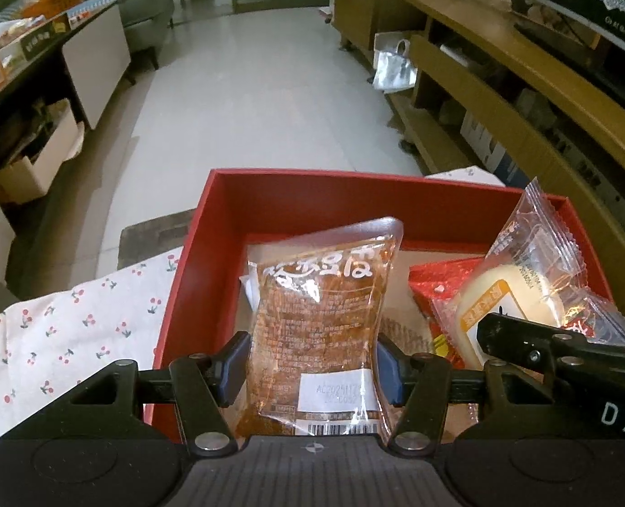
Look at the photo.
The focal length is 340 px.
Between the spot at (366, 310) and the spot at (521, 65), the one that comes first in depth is the spot at (366, 310).
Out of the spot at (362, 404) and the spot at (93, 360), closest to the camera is the spot at (362, 404).
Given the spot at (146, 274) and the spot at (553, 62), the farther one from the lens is the spot at (553, 62).
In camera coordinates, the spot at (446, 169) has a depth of 58.4 centimeters.
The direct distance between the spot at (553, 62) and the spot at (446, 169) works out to 29.0 centimeters.
